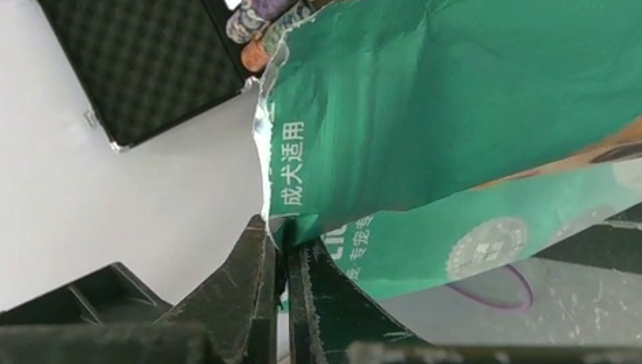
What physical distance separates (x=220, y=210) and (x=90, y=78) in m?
0.278

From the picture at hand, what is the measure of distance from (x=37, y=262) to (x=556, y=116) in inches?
31.08

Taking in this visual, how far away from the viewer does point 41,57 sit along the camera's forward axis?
0.776 meters

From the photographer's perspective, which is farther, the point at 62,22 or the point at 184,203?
the point at 184,203

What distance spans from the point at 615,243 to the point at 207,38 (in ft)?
1.854

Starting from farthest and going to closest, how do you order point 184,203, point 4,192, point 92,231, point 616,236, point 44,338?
point 184,203 → point 92,231 → point 4,192 → point 616,236 → point 44,338

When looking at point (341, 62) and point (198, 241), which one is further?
point (198, 241)

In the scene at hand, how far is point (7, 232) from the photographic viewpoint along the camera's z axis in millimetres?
762

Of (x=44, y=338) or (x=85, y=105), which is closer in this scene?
(x=44, y=338)

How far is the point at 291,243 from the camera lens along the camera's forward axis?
0.123m

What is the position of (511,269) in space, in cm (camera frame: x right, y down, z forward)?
(19.8, 9.0, 63.1)

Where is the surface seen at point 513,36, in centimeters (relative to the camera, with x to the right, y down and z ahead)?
(4.2, -3.2, 13.2)

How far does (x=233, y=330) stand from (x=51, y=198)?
0.792 metres

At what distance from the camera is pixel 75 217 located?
80.7cm

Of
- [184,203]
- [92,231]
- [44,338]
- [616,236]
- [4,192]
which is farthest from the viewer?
[184,203]

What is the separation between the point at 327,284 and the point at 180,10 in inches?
30.44

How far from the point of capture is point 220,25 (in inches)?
31.90

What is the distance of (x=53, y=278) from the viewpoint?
795mm

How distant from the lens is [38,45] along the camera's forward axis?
30.43 inches

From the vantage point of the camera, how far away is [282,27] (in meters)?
0.682

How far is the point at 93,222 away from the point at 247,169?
249 millimetres

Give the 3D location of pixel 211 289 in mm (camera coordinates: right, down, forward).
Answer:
(-18, 18, 98)

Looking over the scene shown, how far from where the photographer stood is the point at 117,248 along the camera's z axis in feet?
2.752
